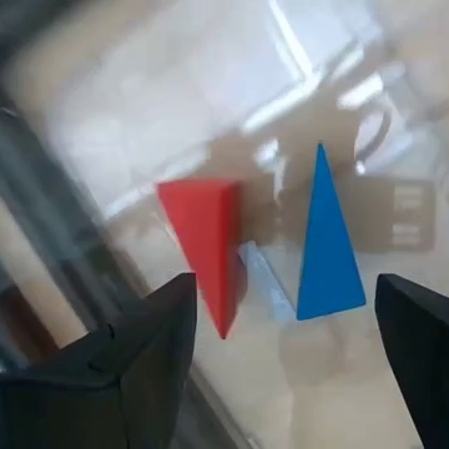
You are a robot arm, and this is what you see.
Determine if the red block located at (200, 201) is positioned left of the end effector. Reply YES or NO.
YES.
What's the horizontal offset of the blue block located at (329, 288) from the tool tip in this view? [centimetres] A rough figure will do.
Right 2 cm.
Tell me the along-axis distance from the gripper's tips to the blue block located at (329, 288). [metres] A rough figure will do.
0.03 m.
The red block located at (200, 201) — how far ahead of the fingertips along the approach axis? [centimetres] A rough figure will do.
4 cm.
